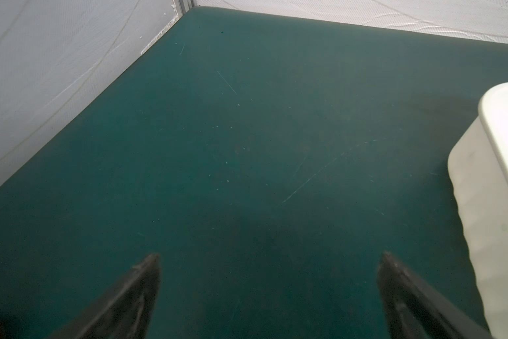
The distance from the fingertips to the white tray seen at 488,211 is 151 millimeters.
